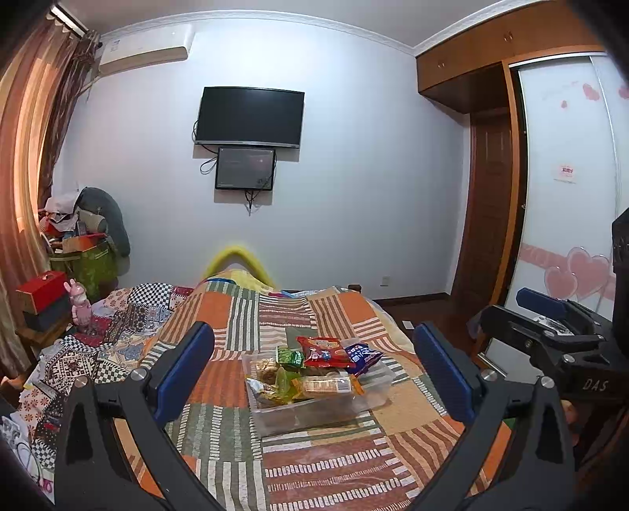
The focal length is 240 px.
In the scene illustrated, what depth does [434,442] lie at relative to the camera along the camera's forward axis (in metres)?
0.268

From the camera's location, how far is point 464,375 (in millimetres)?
68

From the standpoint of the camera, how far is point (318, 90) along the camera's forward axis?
151.2cm

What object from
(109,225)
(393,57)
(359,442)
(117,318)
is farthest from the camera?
(393,57)

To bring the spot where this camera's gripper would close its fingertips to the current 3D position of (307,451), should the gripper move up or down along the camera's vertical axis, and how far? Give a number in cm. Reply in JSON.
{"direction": "down", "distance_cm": 26.4}

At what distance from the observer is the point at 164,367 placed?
6.9 cm

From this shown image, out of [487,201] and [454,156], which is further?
[454,156]

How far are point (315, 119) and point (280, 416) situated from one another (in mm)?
1771

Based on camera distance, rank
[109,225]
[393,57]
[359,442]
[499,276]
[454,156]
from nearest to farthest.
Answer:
1. [359,442]
2. [499,276]
3. [109,225]
4. [393,57]
5. [454,156]

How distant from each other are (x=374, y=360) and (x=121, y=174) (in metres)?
1.924

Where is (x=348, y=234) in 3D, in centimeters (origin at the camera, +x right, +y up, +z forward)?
(26.6, 15.6, 188.2)

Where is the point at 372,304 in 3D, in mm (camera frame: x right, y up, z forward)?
(220, -193, 901)

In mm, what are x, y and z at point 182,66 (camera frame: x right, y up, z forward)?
(-990, 1400, 1182)

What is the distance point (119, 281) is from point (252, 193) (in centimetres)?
130.2

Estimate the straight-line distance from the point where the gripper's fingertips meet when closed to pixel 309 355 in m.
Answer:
0.300

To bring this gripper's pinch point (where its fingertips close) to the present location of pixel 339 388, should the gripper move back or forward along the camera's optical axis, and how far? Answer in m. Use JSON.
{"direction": "forward", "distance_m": 0.194}

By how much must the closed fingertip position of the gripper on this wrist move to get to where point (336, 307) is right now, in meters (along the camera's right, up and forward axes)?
(0.081, -0.166, 0.772)

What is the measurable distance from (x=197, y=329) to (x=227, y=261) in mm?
1668

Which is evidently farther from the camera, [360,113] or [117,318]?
[360,113]

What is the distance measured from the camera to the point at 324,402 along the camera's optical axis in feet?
1.073

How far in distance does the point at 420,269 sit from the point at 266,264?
1.440 metres

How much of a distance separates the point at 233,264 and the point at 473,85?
2359 millimetres

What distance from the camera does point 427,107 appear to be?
5.799ft

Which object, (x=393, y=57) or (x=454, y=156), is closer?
(x=393, y=57)

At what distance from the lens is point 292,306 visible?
0.923 metres

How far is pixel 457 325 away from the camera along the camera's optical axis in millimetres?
1822

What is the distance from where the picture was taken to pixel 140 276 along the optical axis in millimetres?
1505
